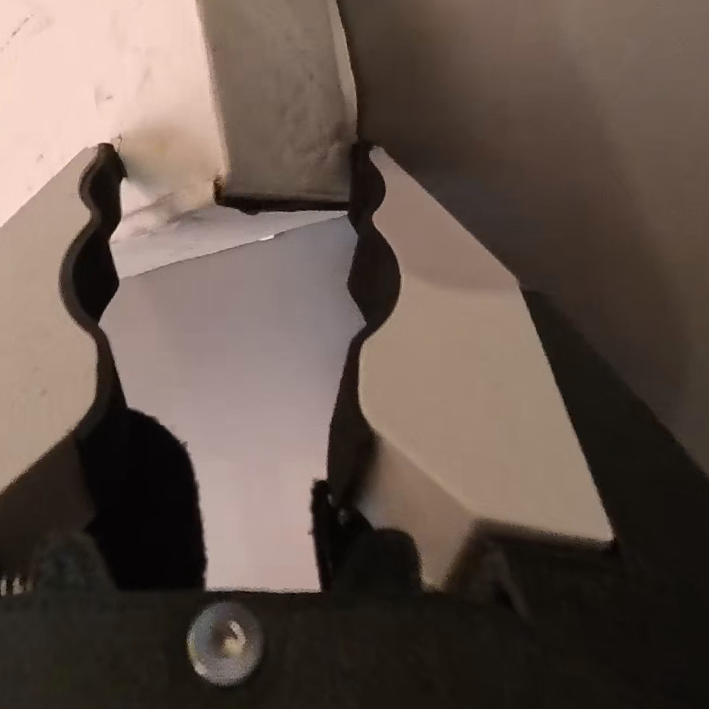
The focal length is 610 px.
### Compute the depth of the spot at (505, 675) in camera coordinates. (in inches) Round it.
About 2 inches from the camera.

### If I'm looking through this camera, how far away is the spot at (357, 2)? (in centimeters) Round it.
Estimated at 14 centimeters.

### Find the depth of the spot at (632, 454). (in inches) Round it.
Estimated at 3 inches.

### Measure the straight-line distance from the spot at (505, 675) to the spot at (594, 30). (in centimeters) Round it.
roughly 11 centimeters

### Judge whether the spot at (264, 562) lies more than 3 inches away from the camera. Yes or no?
Yes.

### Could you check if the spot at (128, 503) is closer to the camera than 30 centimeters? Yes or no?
Yes.

